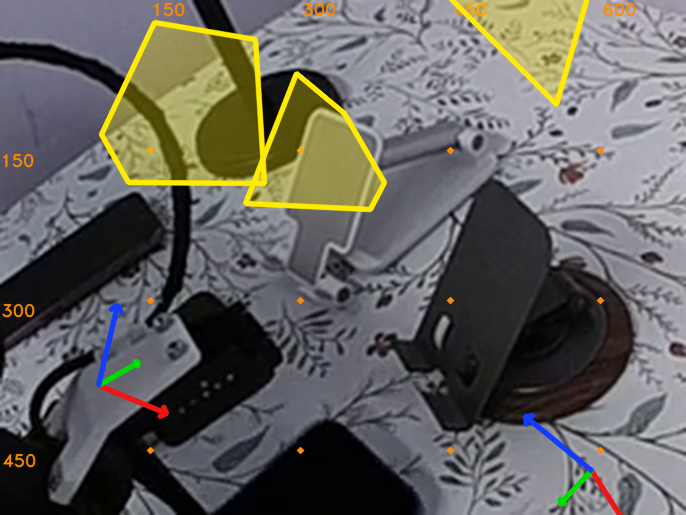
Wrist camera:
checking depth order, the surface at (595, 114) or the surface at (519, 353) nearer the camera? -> Closer: the surface at (519, 353)
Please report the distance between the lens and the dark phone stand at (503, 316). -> Approximately 37.7 cm.
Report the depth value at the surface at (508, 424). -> 39.7 cm or so.
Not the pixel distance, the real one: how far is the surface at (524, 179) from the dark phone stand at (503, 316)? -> My estimate is 16.0 cm.
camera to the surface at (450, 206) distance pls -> Estimated at 51.3 cm.
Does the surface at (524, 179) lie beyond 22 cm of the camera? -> Yes
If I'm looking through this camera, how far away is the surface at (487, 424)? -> It's about 40.1 cm away.
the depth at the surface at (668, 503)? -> About 33.9 cm from the camera.
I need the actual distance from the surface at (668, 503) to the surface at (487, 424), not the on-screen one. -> roughly 9.4 cm
